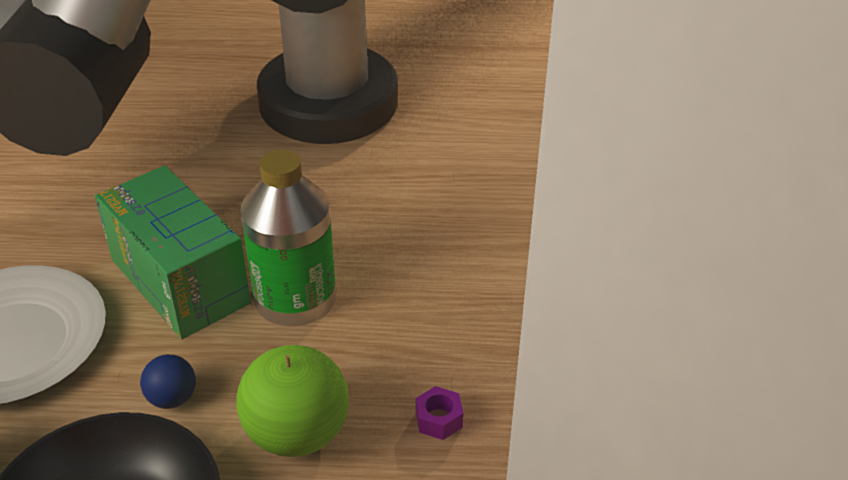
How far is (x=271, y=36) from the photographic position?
114.9cm

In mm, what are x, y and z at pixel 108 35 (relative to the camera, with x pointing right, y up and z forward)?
(-255, 165, 818)

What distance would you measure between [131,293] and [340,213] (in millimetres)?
196

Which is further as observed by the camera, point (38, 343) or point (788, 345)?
point (38, 343)

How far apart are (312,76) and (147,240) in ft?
0.897

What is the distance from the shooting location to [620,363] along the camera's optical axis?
36.5 centimetres

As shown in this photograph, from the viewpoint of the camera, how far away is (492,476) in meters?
0.705

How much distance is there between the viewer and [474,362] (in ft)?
2.571

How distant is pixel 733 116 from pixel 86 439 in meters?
0.561

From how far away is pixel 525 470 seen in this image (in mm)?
482

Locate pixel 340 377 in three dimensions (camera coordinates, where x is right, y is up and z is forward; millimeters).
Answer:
(-58, -95, 702)

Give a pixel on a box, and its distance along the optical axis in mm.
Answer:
[174,250], 770 mm

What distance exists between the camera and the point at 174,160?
3.197ft

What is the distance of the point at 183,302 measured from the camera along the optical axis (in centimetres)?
77.8

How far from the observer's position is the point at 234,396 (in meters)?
0.757

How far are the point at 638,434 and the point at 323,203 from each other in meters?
0.438

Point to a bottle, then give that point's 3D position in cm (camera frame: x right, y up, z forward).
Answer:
[289,243], at (-10.0, -0.3, 75.3)

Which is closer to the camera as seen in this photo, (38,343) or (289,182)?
(289,182)

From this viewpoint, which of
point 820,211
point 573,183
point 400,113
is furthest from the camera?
point 400,113
